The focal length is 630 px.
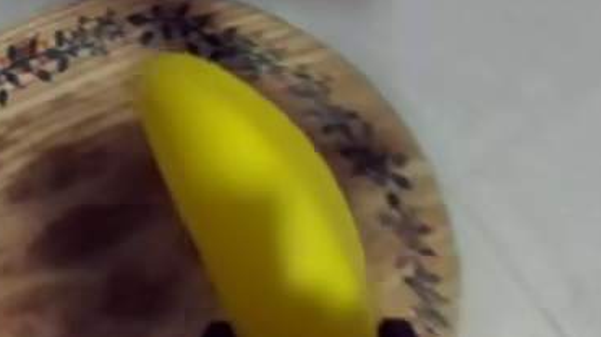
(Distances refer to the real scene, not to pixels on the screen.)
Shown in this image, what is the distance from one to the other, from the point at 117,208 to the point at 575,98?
247 mm

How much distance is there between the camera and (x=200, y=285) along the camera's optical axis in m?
0.291

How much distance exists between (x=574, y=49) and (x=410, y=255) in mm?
149

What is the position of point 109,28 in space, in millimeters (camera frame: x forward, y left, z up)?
(273, 87, 64)

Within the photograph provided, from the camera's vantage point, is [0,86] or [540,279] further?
[540,279]

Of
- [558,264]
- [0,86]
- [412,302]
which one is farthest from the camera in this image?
[558,264]

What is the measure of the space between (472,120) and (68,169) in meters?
0.200

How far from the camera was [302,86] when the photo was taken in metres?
0.289

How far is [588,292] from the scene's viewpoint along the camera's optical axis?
33.2 centimetres

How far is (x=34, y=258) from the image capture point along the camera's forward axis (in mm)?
278

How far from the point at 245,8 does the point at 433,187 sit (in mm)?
122

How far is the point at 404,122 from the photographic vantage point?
0.970 ft

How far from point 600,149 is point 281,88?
18.4cm

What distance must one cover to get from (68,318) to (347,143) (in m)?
0.157

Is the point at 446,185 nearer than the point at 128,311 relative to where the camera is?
No

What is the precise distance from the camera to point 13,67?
267 mm

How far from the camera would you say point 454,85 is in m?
0.311

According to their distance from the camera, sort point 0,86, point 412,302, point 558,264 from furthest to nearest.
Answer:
point 558,264 > point 412,302 > point 0,86

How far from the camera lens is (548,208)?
1.063 feet

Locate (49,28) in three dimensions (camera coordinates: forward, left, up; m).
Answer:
(0.268, 0.115, 0.065)

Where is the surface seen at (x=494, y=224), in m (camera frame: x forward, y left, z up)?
(0.318, -0.102, -0.029)

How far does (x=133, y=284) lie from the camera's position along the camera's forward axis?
286 millimetres

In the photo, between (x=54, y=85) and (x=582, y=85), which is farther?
(x=582, y=85)
